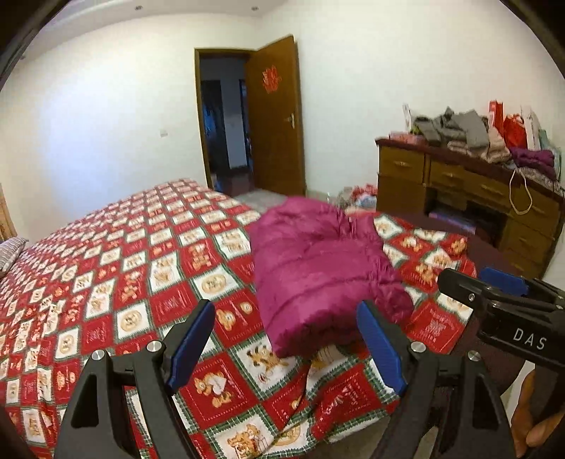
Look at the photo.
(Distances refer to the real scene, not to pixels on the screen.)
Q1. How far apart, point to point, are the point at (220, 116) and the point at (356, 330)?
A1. approx 4.590 meters

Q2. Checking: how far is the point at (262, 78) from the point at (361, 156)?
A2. Roughly 1.665 meters in a straight line.

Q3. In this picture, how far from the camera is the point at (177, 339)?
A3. Somewhere near 0.077 meters.

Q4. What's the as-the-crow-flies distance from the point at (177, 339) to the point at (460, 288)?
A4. Looks like 0.165 meters.

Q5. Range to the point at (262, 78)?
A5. The point at (262, 78) sits about 2.167 meters away.

